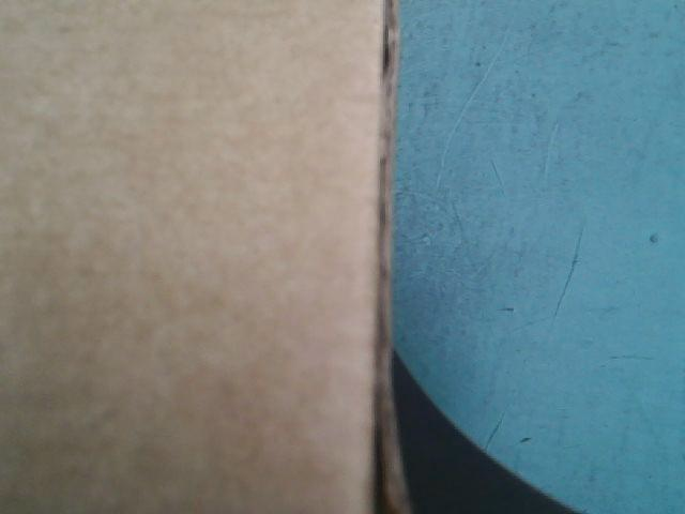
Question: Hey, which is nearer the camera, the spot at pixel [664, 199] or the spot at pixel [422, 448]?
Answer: the spot at pixel [422, 448]

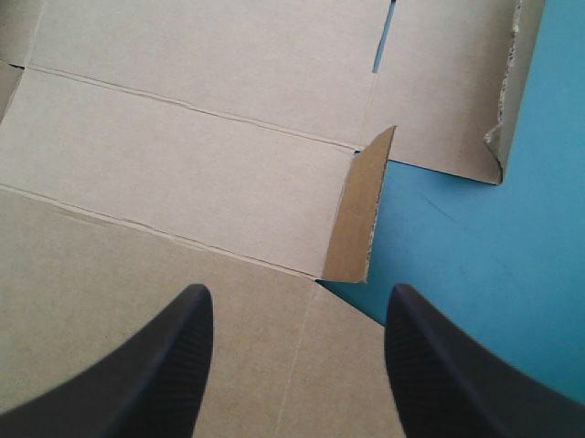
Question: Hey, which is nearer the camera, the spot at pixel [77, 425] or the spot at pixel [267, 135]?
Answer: the spot at pixel [77, 425]

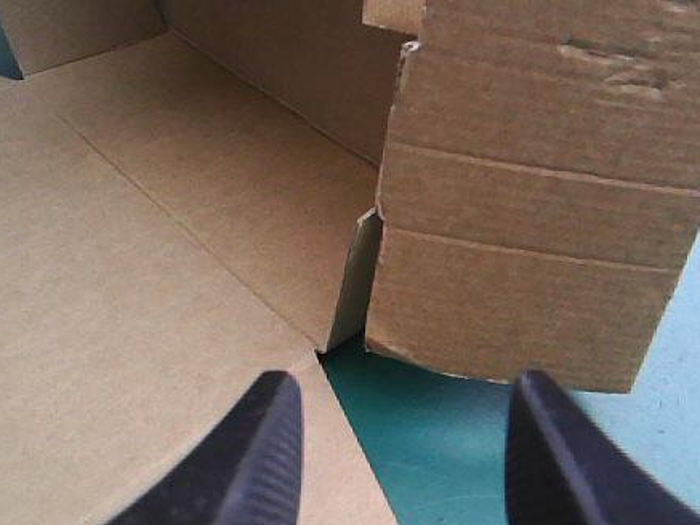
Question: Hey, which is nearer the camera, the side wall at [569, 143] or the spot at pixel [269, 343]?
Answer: the side wall at [569, 143]

